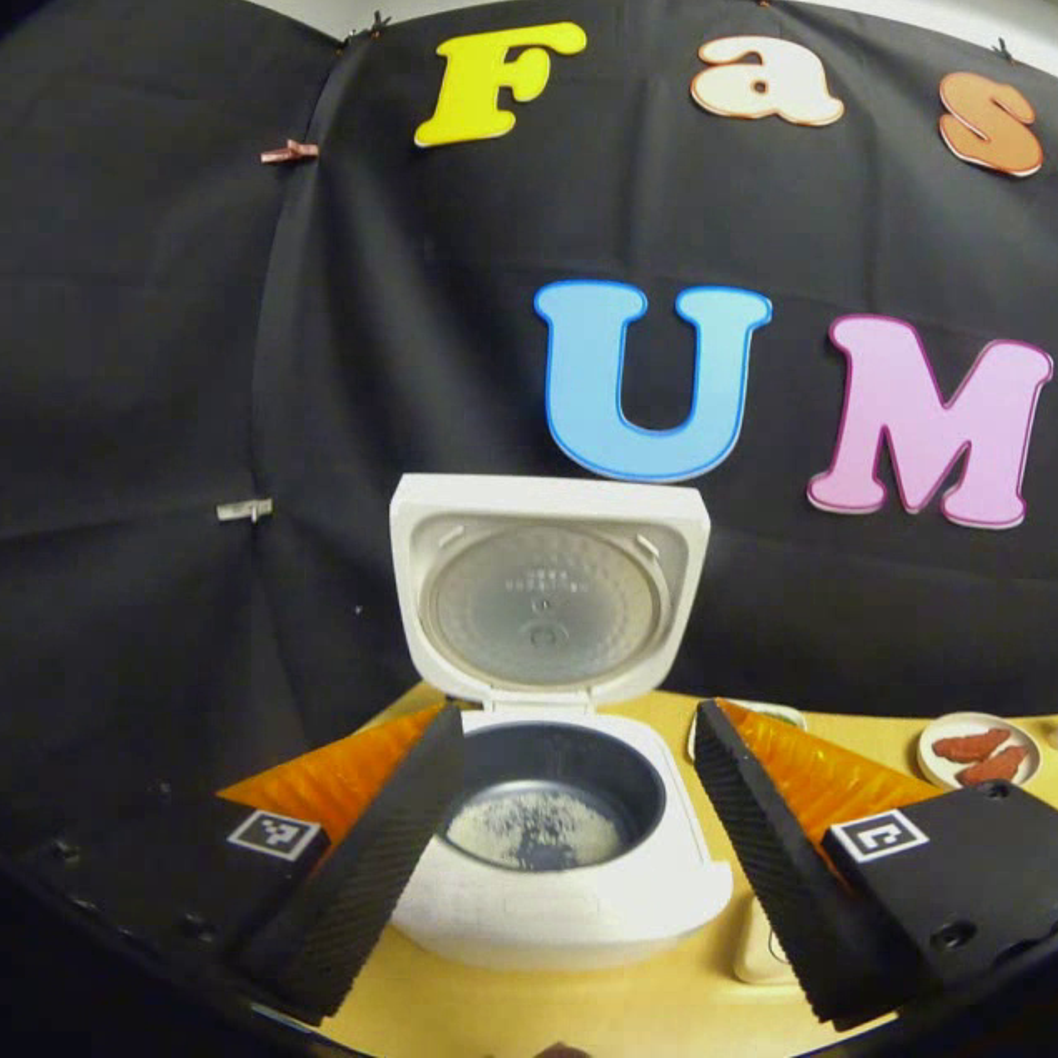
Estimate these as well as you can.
- How far is the lid at pixel (544, 564) from where the picture was taken, in mm? Return JSON.
- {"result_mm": 407}
- How about the lid at pixel (544, 564), does it exceed 110 millimetres across? Return JSON.
- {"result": true}
